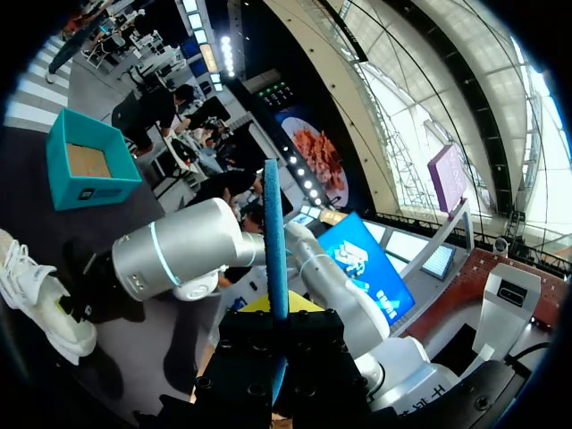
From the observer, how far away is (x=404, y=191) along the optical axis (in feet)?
15.55

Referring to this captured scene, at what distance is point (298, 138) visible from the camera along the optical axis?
5.49 metres

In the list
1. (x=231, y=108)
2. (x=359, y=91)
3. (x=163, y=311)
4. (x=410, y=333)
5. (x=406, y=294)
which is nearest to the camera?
(x=163, y=311)

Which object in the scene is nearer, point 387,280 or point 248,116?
point 387,280

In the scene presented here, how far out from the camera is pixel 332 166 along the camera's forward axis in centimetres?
579.2

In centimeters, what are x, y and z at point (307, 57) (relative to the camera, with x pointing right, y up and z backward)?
(67.1, 478.1, -405.9)

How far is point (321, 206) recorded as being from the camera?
619.7cm

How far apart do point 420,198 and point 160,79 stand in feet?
24.70

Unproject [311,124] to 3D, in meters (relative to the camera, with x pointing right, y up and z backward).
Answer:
(0.855, 2.974, -5.408)

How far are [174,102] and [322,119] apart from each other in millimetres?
5006

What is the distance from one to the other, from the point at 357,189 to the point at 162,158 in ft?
18.37

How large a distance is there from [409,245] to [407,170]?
2.69m

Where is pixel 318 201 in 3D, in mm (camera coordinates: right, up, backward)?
(1135, 576, -6191)

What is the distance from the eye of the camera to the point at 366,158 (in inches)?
204.19

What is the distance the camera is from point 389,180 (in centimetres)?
538.1

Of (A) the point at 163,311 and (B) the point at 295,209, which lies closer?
(A) the point at 163,311

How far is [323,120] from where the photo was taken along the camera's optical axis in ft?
17.58

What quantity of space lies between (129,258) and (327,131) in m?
6.22

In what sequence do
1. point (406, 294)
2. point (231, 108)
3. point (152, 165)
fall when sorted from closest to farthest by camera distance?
point (406, 294), point (152, 165), point (231, 108)

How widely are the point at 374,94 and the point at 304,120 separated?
237.9cm

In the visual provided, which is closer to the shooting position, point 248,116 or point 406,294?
point 406,294

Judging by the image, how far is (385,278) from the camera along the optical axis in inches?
53.44

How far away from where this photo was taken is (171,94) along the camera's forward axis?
4.404 ft
